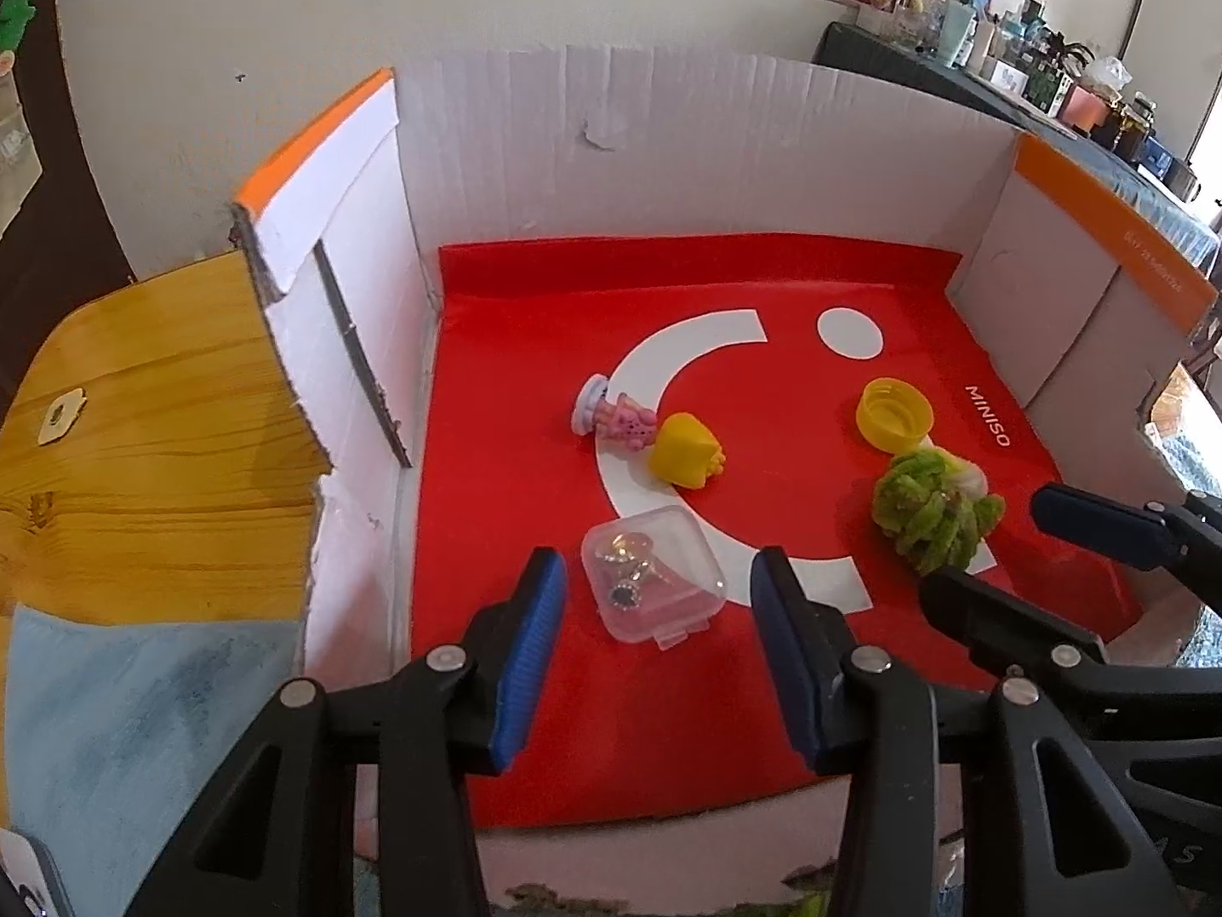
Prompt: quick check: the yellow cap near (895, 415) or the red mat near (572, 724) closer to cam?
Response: The red mat

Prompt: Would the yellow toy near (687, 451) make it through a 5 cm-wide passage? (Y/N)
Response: Y

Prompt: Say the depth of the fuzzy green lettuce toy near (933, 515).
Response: 13.8 cm

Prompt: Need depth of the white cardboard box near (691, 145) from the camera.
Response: 18.3 cm

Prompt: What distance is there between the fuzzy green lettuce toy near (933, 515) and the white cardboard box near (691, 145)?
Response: 15.9 cm

